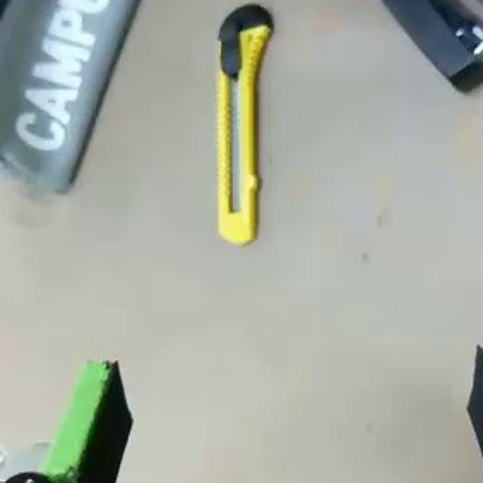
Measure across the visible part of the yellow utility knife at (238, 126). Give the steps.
Actual size ~ 14.6 cm
Edge pixels: (230, 241), (248, 4)
Size in pixels = sqrt((248 - 230)**2 + (241 - 4)**2) = 238 px
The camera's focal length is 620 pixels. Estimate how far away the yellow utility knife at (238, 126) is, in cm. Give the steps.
Depth = focal length * actual size / size in pixels = 620 * 14.6 / 238 = 38.0 cm
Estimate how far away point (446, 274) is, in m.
0.30
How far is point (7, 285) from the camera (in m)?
0.47
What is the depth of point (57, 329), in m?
0.43
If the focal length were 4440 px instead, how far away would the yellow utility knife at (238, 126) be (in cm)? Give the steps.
Depth = focal length * actual size / size in pixels = 4440 * 14.6 / 238 = 272.4 cm
